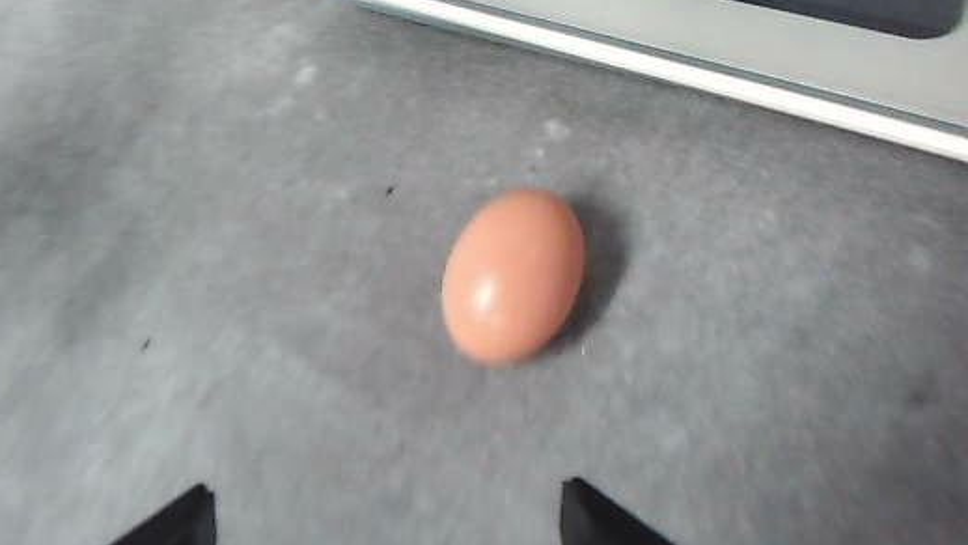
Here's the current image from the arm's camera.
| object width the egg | 4.2 centimetres |
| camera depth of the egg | 26.2 centimetres |
